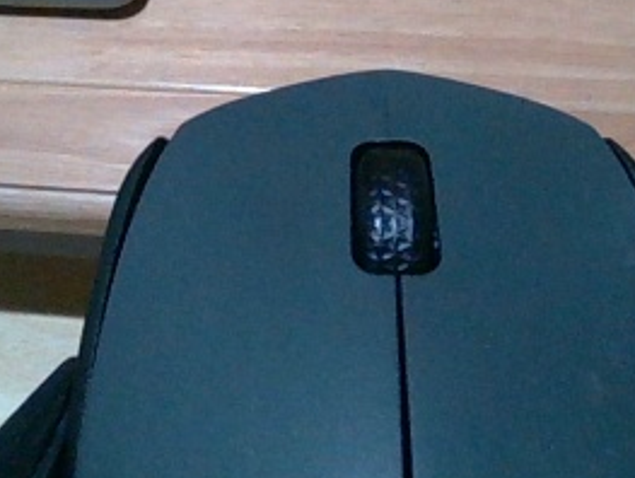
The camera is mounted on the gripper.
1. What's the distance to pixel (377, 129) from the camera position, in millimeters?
Around 95 millimeters.
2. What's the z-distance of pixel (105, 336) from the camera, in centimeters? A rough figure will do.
It's roughly 8 centimeters from the lens.
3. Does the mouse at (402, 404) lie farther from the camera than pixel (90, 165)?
No
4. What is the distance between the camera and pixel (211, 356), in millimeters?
Maybe 81 millimeters.
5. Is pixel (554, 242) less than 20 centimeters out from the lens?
Yes
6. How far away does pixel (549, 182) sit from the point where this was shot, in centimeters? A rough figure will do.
About 9 centimeters from the camera.
